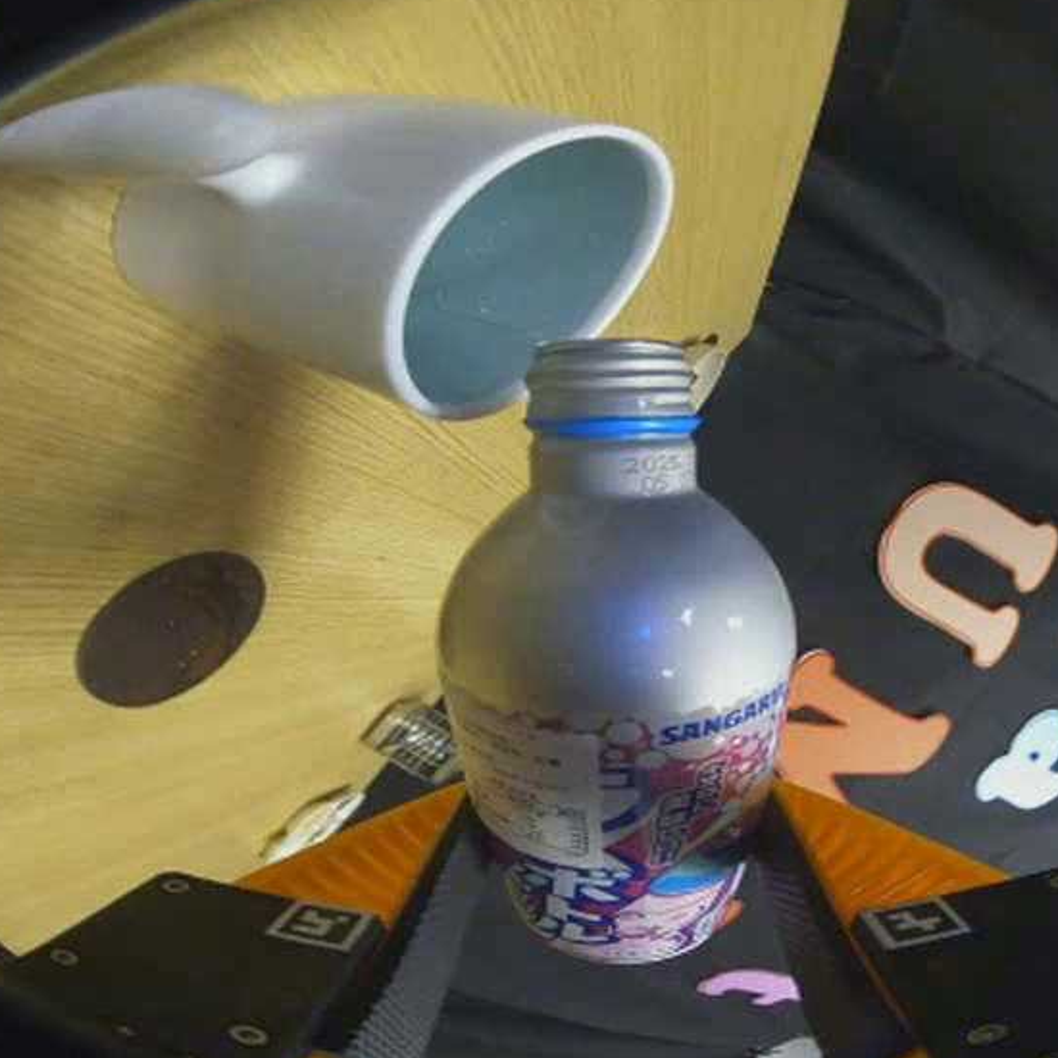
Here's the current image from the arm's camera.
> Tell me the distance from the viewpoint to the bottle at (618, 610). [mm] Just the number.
93
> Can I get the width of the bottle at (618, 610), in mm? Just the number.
61
